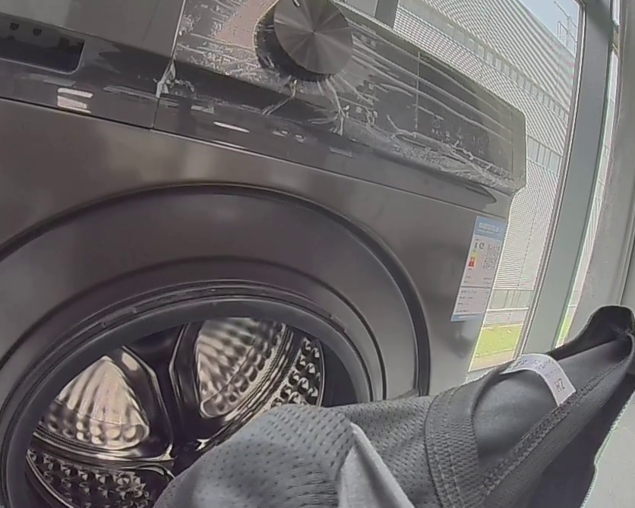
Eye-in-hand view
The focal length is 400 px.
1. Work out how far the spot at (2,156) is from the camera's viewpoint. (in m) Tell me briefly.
0.164 m, roughly.
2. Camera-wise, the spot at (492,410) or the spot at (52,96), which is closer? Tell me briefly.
The spot at (492,410), I think.
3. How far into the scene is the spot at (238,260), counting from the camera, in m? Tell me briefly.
Around 0.261 m.
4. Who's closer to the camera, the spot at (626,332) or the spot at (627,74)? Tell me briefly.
The spot at (626,332) is closer.
